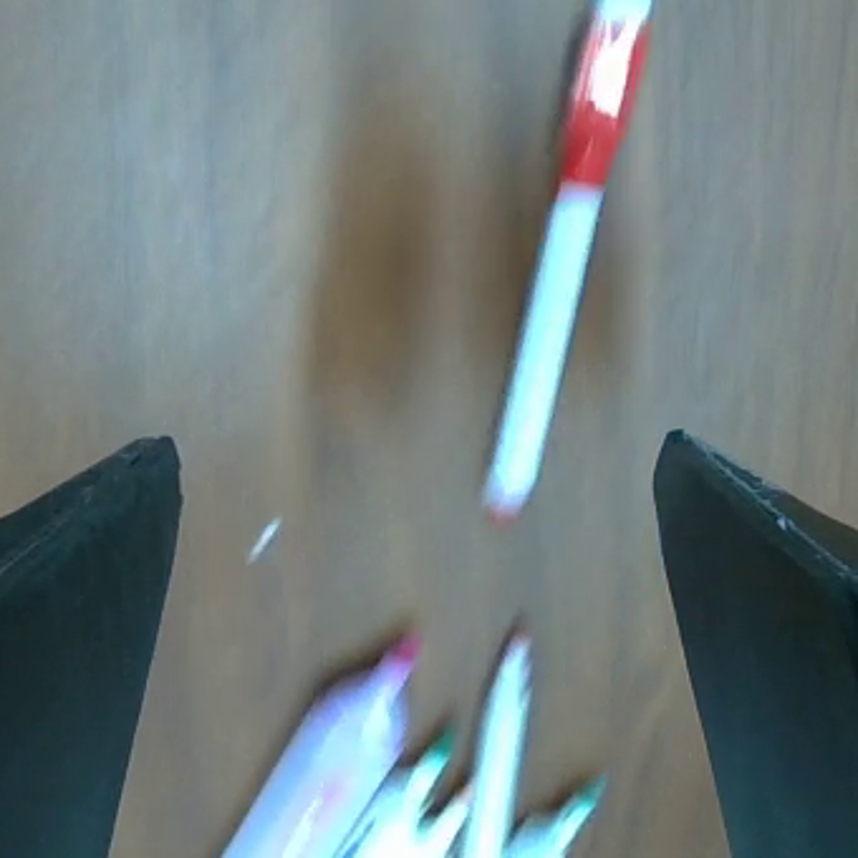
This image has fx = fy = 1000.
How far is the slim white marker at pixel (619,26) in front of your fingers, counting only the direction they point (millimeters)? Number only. 91
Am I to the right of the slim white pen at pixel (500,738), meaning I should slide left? no
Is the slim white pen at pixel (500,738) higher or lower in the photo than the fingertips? lower
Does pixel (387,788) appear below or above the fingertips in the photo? below
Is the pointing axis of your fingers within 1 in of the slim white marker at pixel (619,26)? no
